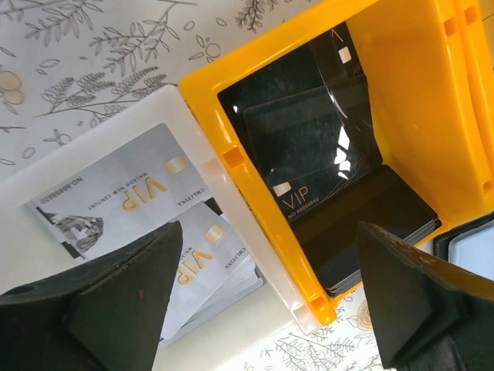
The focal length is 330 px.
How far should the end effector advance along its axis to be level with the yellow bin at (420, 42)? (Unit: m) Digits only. 0.074
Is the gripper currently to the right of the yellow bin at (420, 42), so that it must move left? no
